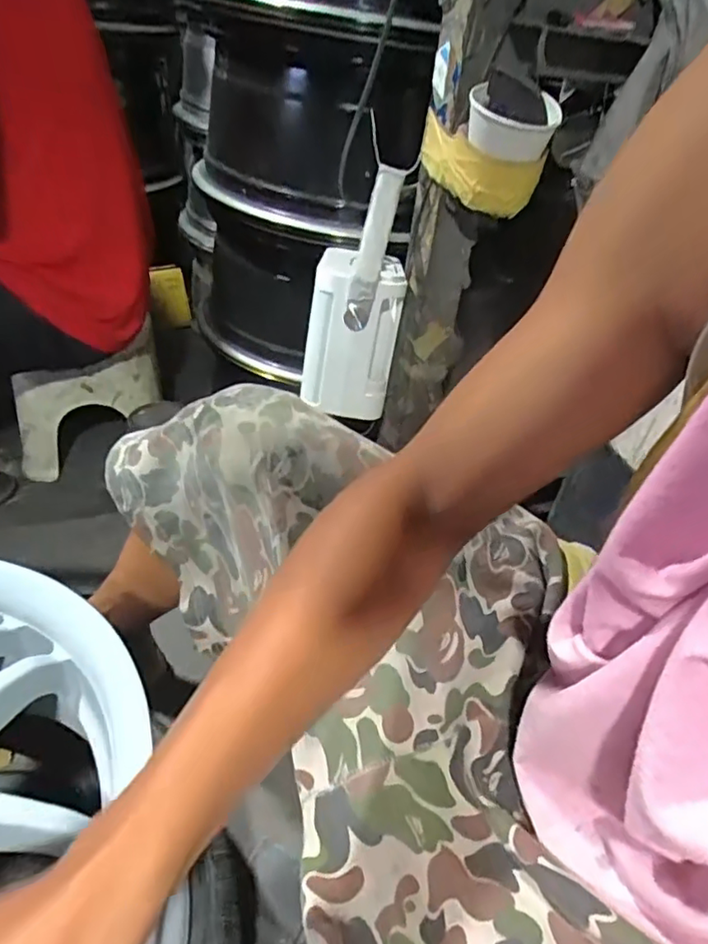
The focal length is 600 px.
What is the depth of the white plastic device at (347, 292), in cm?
66.0
